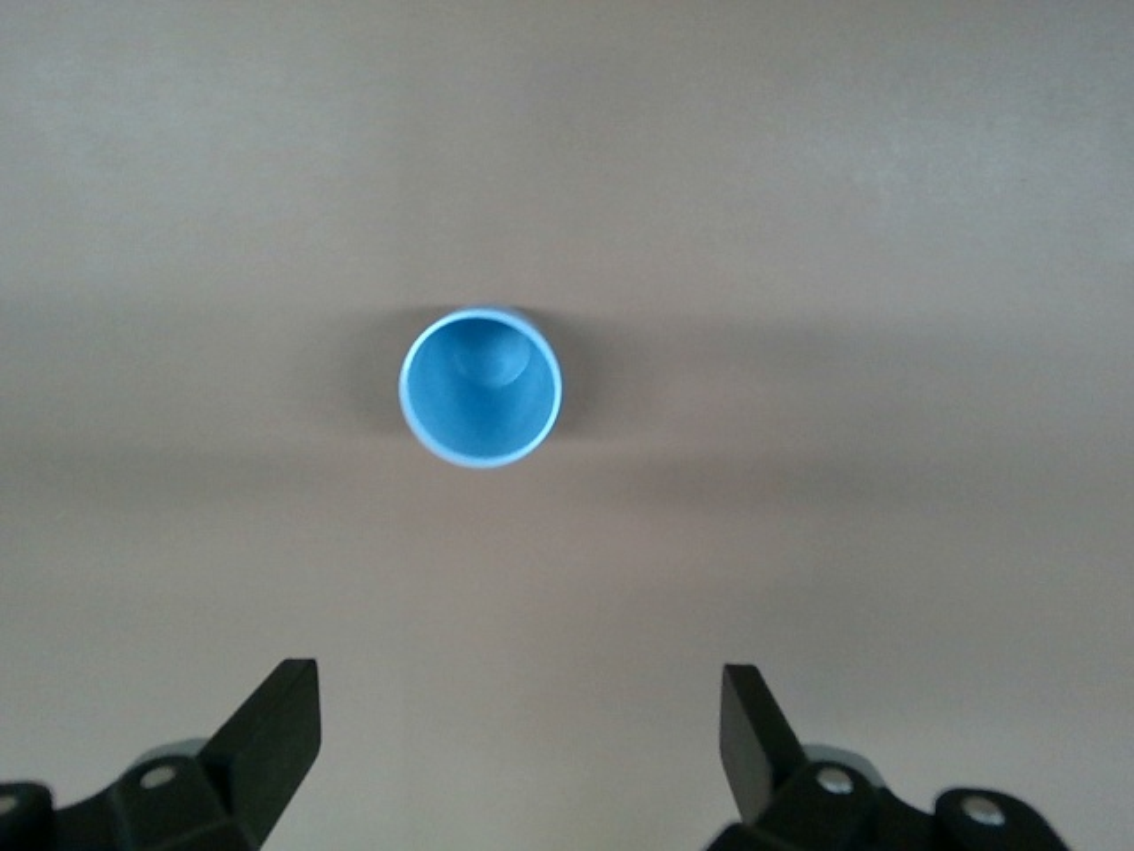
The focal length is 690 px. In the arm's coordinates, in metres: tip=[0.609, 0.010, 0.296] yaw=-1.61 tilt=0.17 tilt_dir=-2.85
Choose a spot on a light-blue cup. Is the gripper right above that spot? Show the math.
Light-blue cup: at (482, 380)
Going straight down, the gripper lands at: (524, 437)
Gap right in the picture ≈ -0.026 m
Gap up in the picture ≈ 0.011 m
Picture right, in the arm's axes = (cos(yaw), sin(yaw)) = (cos(-1.61), sin(-1.61)) = (-0.039, -0.999)
Picture up, in the arm's axes = (-sin(yaw), cos(yaw)) = (0.999, -0.039)
Move = gap right × picture right + gap up × picture up = -0.026 × (-0.039, -0.999) + 0.011 × (0.999, -0.039) = (0.012, 0.026) m
Goal = tip + move = (0.609, 0.010) + (0.012, 0.026) = (0.621, 0.036) m
Length of the move = √(0.012² + 0.026²) = 0.029 m
Lined up (within 0.02 m)? 0.029 ≥ 0.02, so no
